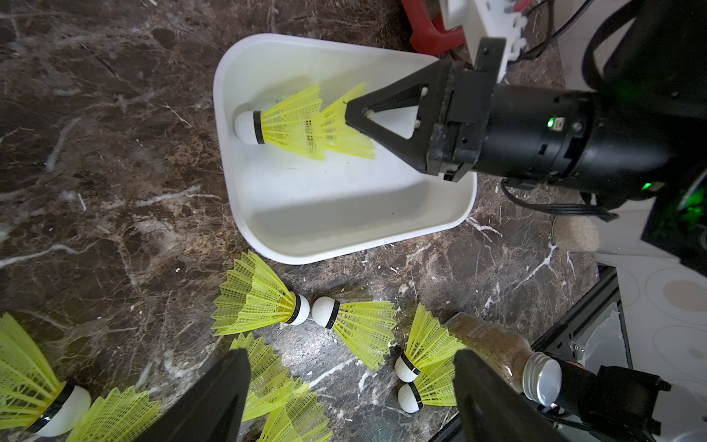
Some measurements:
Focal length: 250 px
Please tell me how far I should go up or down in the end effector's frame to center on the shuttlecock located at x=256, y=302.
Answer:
down 1.9 inches
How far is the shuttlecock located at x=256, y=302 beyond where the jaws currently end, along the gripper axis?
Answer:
3.1 inches
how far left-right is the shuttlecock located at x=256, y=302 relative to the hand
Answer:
left 2.8 inches
